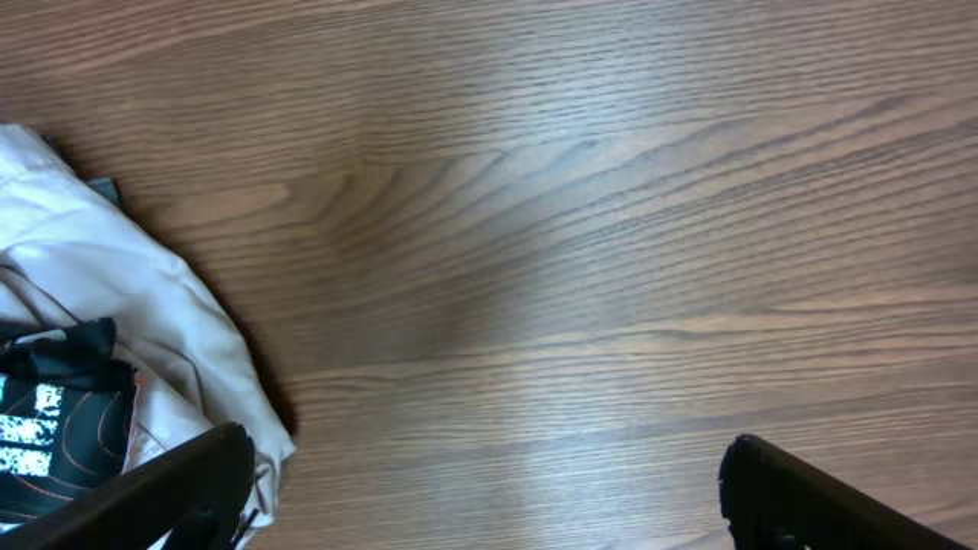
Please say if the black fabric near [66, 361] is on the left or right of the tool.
The answer is left.
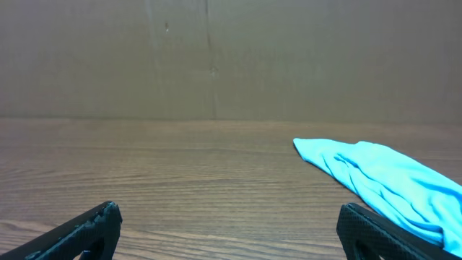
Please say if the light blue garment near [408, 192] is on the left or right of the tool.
The answer is right.
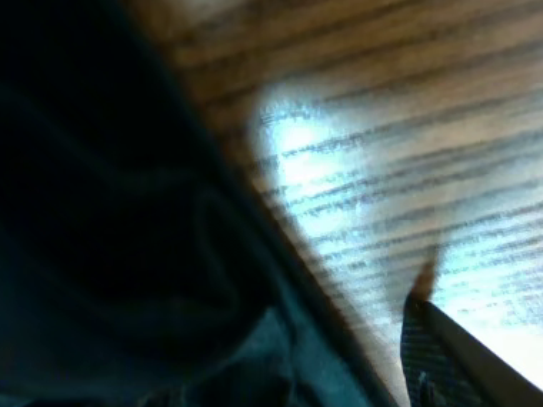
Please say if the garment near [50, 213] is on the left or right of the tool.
The answer is left.
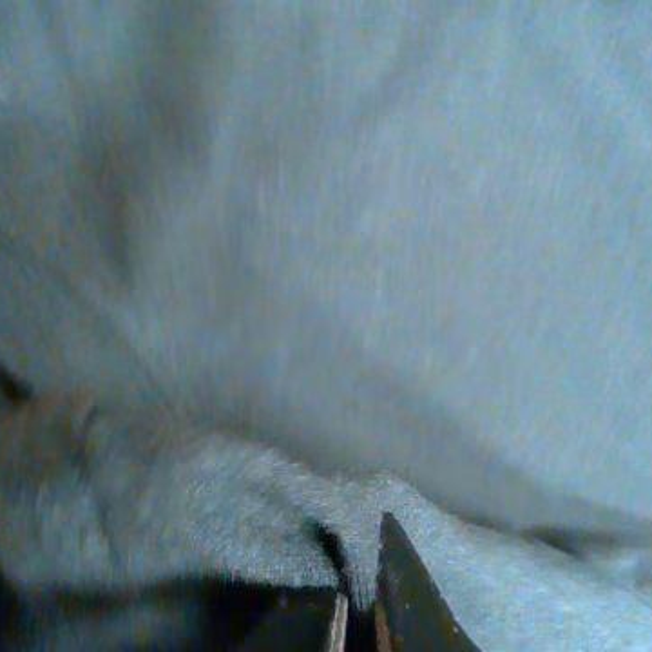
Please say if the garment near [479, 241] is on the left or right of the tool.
The answer is right.
